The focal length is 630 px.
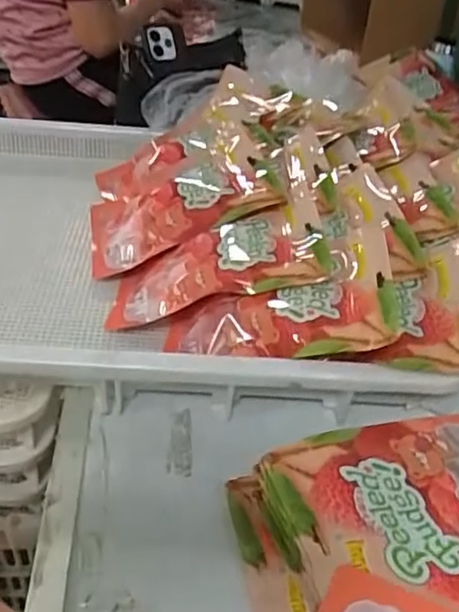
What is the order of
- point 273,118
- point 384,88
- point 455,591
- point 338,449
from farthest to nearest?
point 384,88 → point 273,118 → point 338,449 → point 455,591

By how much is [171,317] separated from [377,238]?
0.695 ft

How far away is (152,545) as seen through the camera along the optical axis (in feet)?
1.493

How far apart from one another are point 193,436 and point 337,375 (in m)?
0.135

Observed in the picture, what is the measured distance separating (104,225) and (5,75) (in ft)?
4.005

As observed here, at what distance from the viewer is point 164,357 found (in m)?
0.520

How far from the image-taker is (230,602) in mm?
416

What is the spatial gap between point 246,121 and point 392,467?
1.661 ft

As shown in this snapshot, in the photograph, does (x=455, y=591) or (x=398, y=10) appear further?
(x=398, y=10)

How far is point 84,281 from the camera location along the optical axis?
67.2 cm

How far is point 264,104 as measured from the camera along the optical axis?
85.4cm

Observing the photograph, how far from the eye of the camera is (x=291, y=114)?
2.739 feet

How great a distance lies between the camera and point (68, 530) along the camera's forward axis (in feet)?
1.530

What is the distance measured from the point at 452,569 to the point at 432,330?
8.05 inches

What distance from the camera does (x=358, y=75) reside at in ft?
3.475

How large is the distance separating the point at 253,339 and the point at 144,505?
0.562ft

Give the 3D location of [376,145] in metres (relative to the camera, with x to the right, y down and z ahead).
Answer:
(0.180, -0.197, 0.791)

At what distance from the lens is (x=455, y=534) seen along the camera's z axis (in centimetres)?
43.8

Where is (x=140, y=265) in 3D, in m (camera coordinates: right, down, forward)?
(-0.095, -0.042, 0.665)

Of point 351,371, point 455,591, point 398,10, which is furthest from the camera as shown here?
point 398,10

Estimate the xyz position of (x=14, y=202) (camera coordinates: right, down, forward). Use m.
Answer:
(-0.273, -0.131, 0.798)

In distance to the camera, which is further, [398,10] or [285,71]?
[398,10]

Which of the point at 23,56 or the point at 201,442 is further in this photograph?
the point at 23,56
